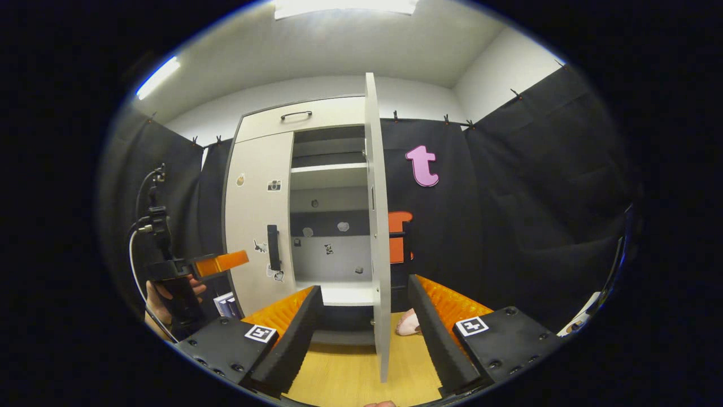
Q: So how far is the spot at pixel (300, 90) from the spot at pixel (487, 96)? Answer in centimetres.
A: ~185.2 centimetres
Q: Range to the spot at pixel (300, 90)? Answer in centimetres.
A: About 141.2 centimetres.
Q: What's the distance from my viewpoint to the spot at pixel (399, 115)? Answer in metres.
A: The depth is 1.437 metres.
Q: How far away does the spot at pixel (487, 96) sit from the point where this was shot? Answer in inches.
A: I'd say 43.1 inches.
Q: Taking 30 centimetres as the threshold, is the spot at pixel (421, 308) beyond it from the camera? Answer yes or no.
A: no
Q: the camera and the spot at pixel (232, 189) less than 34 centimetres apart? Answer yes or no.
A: no
